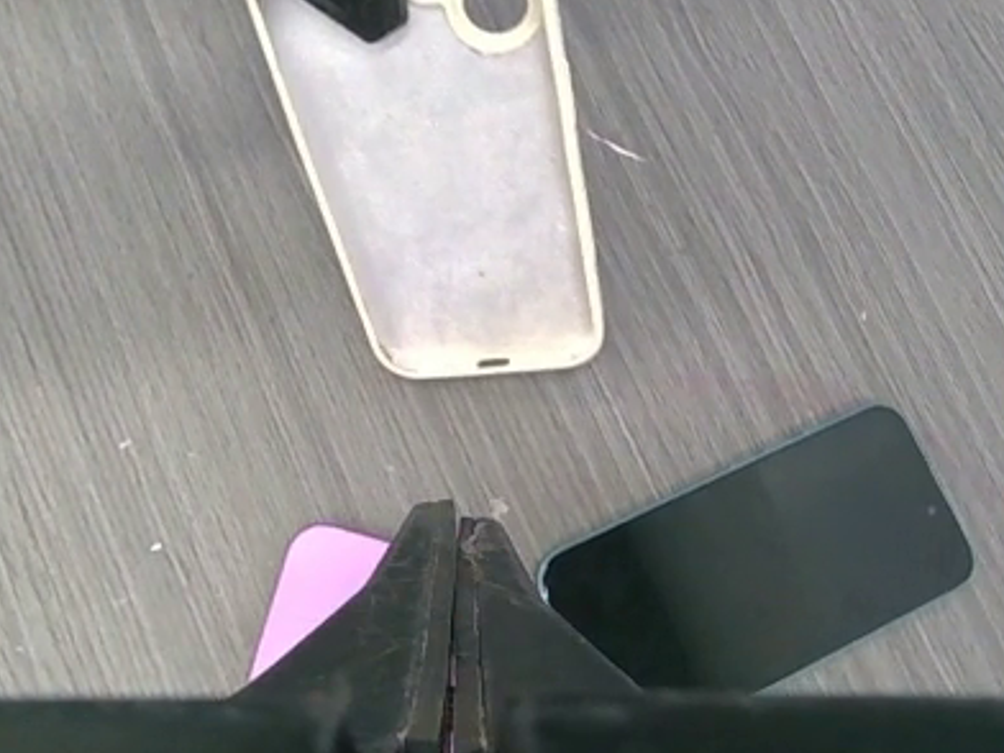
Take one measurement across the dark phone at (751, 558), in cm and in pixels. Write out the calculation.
True size ≈ 6.8 cm
Edge pixels: (714, 480), (803, 668)
Size in the image = √((803 − 714)² + (668 − 480)²) = 208 px
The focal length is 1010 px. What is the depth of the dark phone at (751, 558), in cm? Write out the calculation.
Distance from the camera = focal length × true size ÷ size in the image = 1010 × 6.8 ÷ 208 = 33.0 cm
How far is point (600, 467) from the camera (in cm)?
34.2
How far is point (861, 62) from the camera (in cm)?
39.3
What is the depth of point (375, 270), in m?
0.307
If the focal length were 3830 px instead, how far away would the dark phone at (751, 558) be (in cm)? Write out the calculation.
Distance from the camera = focal length × true size ÷ size in the image = 3830 × 6.8 ÷ 208 = 125.2 cm
